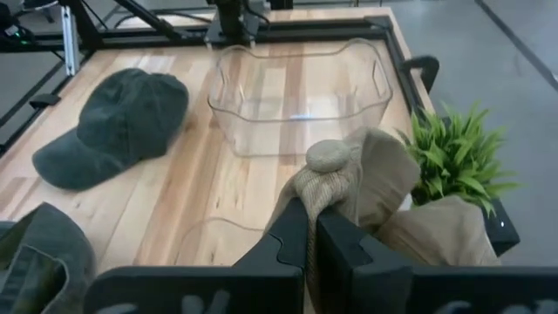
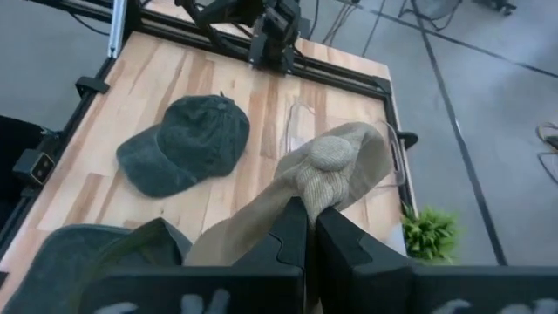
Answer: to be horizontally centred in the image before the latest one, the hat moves right.
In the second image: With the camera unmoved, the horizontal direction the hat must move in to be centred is right.
